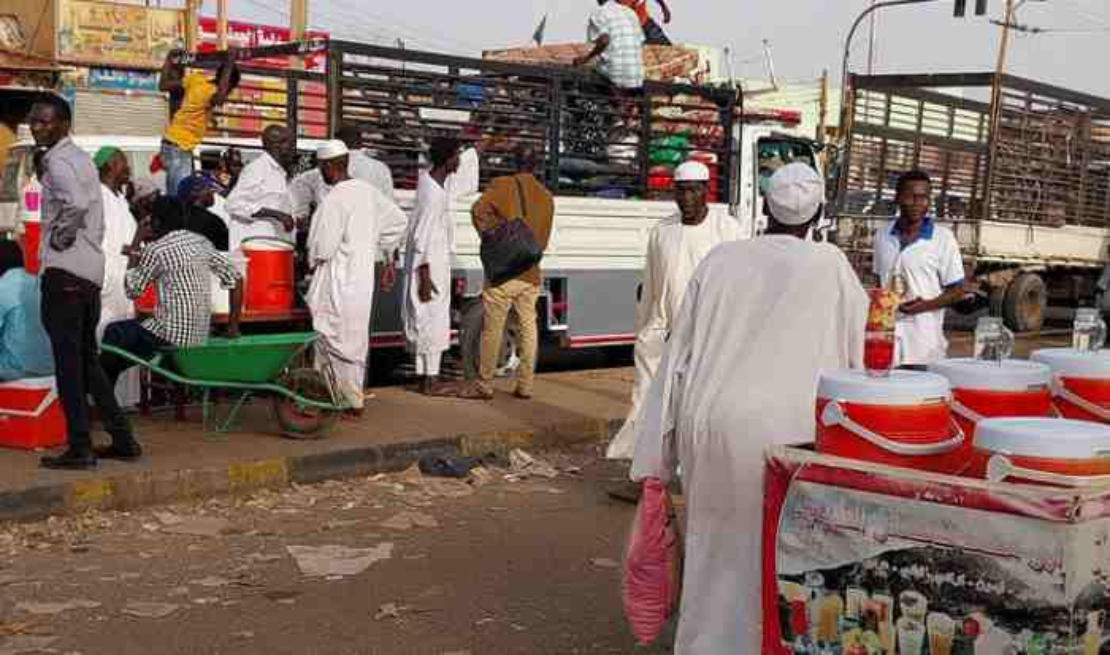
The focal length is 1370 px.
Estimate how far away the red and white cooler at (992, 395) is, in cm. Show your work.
Edge pixels: (929, 369), (1048, 369)
True size ≈ 28.4 cm
Apparent size = 1048 − 929 = 119 px
Distance from the camera = focal length × true size / apparent size = 1370 × 28.4 / 119 = 327.0 cm
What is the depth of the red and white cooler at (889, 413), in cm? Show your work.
Edge pixels: (815, 419), (965, 433)
True size ≈ 33.3 cm
Apparent size = √((965 − 815)² + (433 − 419)²) = 151 px
Distance from the camera = focal length × true size / apparent size = 1370 × 33.3 / 151 = 302.1 cm
